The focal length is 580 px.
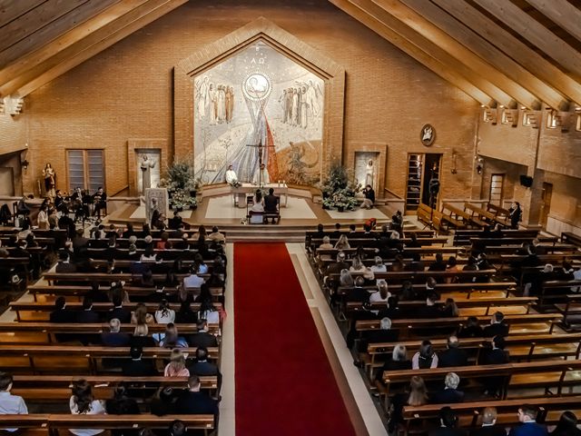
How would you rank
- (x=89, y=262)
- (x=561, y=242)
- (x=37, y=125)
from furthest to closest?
(x=37, y=125), (x=561, y=242), (x=89, y=262)

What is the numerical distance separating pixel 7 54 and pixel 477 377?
36.3 feet

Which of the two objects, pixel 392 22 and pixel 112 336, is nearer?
pixel 112 336

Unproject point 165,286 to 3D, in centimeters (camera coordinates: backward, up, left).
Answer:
(-1064, -125, 228)

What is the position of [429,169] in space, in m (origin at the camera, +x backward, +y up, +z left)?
(-23.08, 1.92, -5.51)

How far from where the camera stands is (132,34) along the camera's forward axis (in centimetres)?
2095

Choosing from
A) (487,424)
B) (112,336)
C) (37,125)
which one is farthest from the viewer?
(37,125)

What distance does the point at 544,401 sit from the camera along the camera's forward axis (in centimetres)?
682

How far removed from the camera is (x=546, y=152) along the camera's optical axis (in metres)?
18.0

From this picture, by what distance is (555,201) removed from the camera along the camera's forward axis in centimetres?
1973

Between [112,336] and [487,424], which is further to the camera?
[112,336]

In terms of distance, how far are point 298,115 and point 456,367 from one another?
1651 centimetres

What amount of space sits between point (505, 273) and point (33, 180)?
1669 cm

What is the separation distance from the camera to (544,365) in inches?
306

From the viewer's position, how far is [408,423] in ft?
21.6

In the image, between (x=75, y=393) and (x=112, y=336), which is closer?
(x=75, y=393)

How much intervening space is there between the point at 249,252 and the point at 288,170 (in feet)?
26.6

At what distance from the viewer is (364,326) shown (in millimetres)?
8992

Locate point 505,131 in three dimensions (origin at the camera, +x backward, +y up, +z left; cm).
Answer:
(-2066, 307, -760)

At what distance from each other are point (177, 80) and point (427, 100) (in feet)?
31.0

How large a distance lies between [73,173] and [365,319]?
15836mm

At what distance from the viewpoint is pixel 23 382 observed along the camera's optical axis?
22.4 ft

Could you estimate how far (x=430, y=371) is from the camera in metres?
7.32
